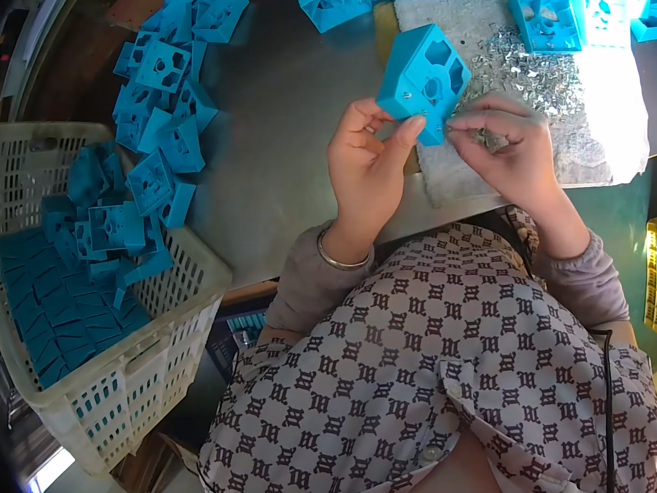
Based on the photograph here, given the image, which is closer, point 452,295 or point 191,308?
point 452,295

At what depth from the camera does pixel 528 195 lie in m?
0.210

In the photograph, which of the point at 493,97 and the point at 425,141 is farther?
the point at 425,141

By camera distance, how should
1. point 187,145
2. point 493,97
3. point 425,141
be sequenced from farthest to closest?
point 187,145 → point 425,141 → point 493,97

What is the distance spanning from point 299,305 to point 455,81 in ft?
0.957

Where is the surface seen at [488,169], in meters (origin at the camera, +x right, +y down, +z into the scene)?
(0.133, -0.065, 0.216)

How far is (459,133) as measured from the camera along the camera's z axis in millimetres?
224

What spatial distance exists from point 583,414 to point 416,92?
0.293 meters

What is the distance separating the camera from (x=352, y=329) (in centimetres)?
24.0

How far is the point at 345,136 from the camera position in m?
0.226

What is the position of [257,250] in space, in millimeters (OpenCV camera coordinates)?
(-115, 7, 467)

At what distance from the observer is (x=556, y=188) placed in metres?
0.201

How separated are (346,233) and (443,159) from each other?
0.158 meters

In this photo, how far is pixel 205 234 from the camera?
1.592 ft

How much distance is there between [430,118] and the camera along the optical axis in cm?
23.2

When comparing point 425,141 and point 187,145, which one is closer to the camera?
point 425,141

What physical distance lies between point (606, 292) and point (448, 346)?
0.661 ft

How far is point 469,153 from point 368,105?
0.097m

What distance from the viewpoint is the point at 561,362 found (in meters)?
0.162

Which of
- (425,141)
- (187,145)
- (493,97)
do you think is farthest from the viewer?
(187,145)

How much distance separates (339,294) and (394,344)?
0.302 ft

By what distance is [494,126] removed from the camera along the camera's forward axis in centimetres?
19.7

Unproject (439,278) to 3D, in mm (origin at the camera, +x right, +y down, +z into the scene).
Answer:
(101, 30, 255)
